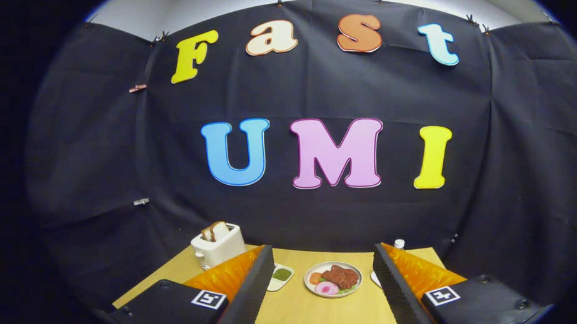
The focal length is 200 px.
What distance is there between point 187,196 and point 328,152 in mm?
790

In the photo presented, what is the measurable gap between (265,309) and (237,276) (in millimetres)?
581

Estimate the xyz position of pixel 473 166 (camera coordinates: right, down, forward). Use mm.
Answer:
(857, 15, 672)

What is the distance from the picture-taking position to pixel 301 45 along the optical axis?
78.7 cm

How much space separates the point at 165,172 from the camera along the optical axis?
3.397 ft

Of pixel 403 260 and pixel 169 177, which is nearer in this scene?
pixel 403 260

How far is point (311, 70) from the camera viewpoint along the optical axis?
31.16 inches

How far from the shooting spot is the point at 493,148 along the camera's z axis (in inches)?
23.41

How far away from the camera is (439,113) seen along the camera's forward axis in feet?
2.256

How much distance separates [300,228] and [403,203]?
481mm

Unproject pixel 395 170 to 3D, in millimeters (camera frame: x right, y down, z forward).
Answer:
(438, 40, 762)

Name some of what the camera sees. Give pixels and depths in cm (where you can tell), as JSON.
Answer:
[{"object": "wooden bench", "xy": [301, 323]}, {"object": "small white dish", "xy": [280, 276], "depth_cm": 64.4}, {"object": "round plate", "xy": [332, 278], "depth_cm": 57.9}, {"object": "white toaster", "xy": [218, 243], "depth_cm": 67.1}]

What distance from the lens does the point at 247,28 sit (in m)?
0.829

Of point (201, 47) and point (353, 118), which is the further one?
point (201, 47)

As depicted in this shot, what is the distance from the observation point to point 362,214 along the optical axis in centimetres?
81.3

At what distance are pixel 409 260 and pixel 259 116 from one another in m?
0.840

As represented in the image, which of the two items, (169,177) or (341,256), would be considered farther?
(169,177)
